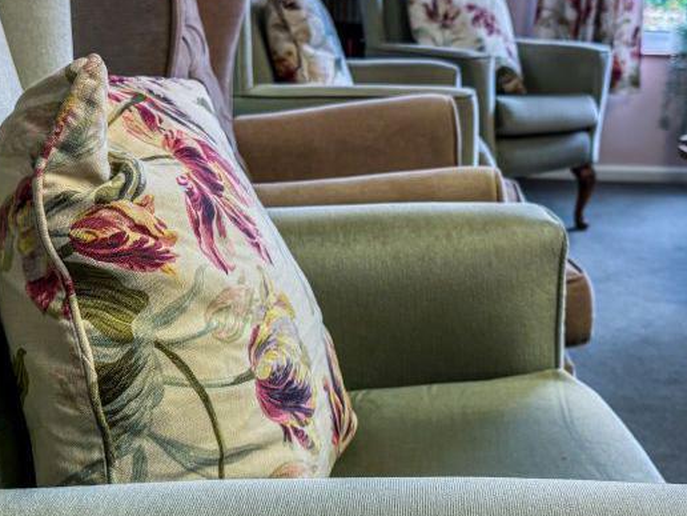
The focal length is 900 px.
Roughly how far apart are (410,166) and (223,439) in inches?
43.5

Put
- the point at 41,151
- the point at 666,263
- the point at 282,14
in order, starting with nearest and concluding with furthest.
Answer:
the point at 41,151
the point at 282,14
the point at 666,263

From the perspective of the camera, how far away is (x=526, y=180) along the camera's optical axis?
3842mm

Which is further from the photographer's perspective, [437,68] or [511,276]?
[437,68]

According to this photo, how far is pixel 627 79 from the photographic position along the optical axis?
3.65 meters

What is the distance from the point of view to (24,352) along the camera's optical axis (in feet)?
1.91

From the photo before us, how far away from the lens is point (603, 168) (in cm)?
389

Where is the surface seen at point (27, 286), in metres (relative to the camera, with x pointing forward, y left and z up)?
(0.57, 0.20, -0.02)

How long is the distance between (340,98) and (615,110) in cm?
225

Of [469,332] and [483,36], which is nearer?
[469,332]

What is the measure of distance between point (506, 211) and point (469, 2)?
2291mm

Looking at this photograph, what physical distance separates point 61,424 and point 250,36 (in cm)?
170

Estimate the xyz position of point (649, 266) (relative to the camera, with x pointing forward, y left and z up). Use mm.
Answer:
(2739, -941, -25)

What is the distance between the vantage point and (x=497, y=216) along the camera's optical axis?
108cm

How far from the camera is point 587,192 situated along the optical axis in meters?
3.15

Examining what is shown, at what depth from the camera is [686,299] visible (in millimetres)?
2460

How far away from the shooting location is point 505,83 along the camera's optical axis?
10.4 feet

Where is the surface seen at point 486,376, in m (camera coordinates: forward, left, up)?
(1.09, -0.17, -0.14)

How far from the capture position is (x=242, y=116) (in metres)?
1.81

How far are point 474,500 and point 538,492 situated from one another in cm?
4

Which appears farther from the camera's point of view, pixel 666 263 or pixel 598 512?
pixel 666 263

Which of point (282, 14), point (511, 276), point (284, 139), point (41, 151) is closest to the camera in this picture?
point (41, 151)

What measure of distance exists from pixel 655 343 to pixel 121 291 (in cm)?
184
